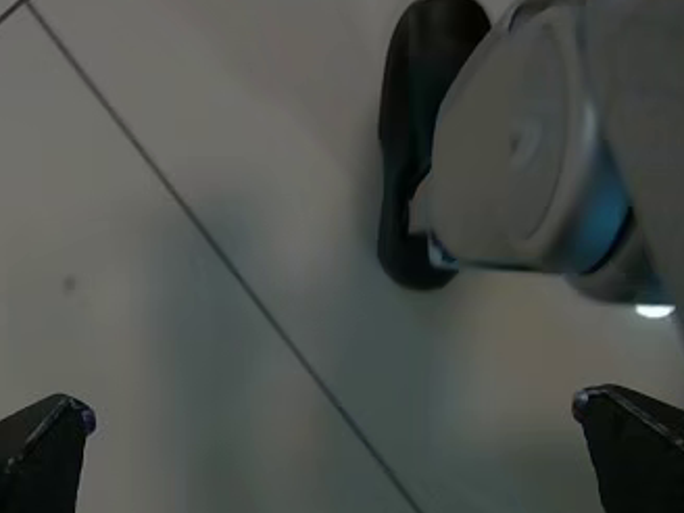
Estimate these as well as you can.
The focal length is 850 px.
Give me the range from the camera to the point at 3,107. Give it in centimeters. 56.0cm.
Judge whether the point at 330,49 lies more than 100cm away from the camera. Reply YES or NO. NO.
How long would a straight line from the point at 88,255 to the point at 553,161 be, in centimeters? 43.8cm.
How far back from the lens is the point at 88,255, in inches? 23.2in.
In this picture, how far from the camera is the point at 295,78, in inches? 22.6in.
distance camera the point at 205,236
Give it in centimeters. 59.4cm.
